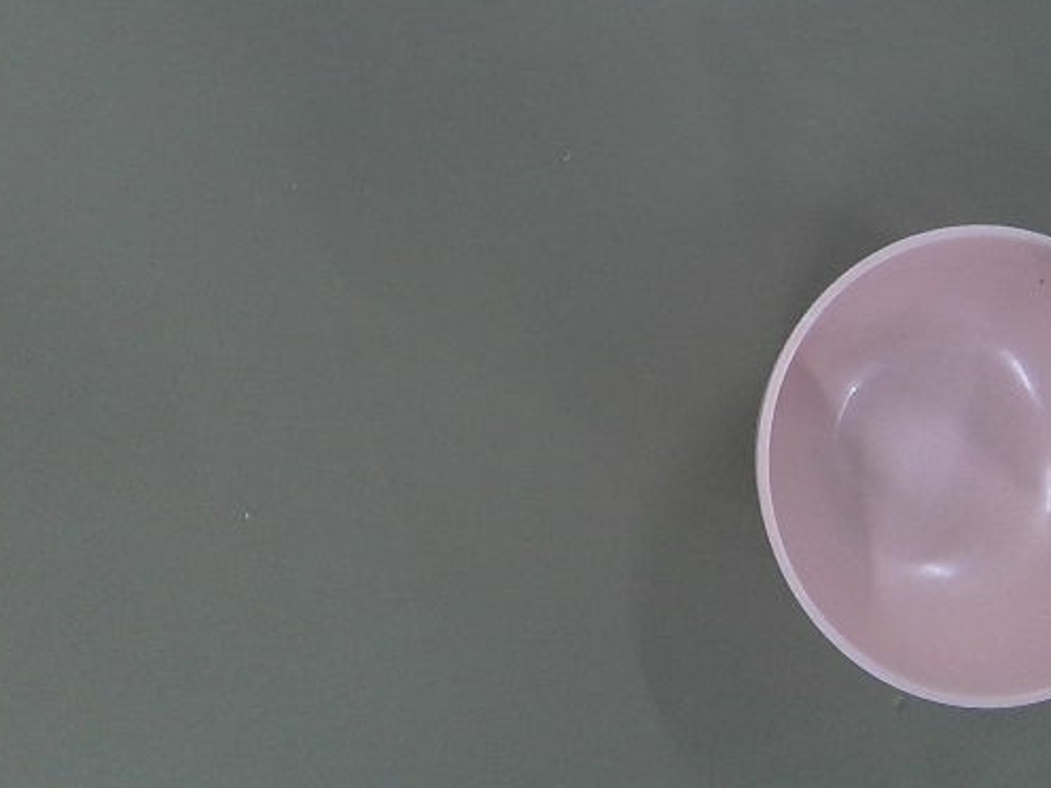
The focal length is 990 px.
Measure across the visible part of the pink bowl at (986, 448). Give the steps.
Actual size ≈ 13.7 cm
Opposite edges: (982, 227), (982, 706)
Size in pixels = 706 − 227 = 479 px
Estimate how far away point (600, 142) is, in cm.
32.7
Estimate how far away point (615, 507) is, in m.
0.320
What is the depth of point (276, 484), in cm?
30.8
